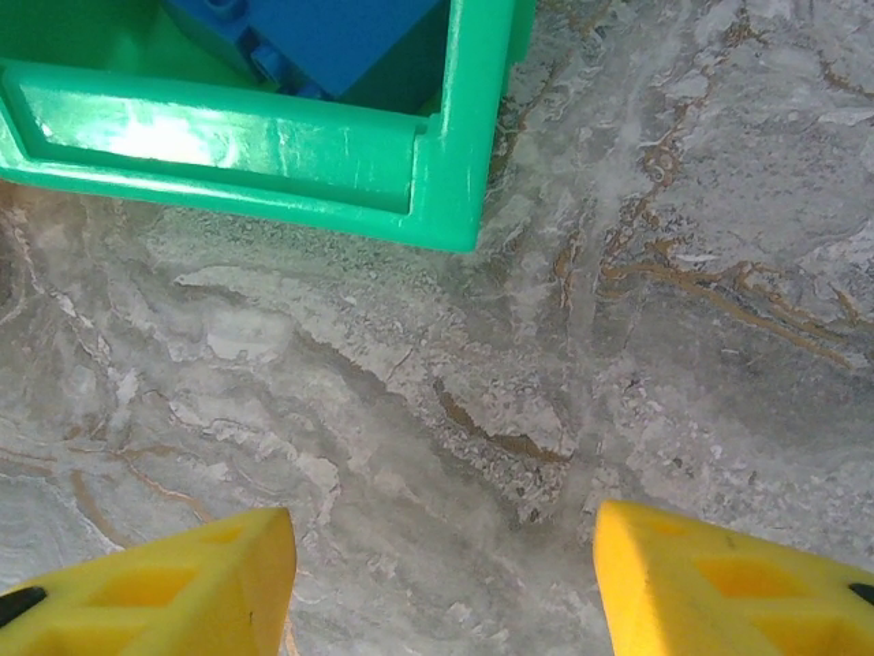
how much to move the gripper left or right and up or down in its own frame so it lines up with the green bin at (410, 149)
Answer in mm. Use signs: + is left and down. (7, -59)
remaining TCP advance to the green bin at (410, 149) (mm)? 44
